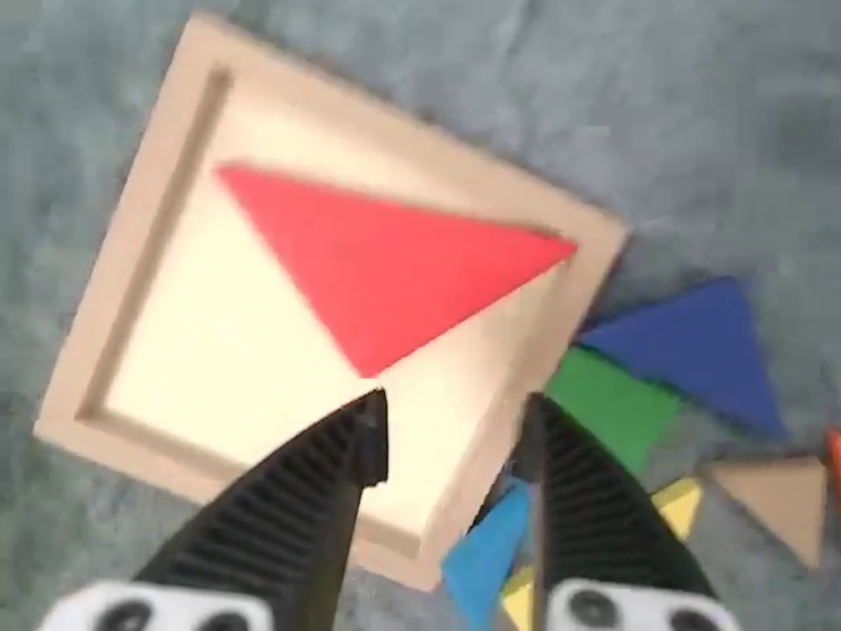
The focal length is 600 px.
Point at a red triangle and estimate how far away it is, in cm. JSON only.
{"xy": [380, 271], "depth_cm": 15.8}
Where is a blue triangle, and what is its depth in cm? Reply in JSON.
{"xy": [685, 354], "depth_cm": 16.4}
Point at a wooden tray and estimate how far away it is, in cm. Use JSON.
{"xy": [393, 134], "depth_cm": 15.2}
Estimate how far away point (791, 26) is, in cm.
15.6
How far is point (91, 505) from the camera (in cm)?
17.9
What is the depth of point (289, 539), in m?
0.09
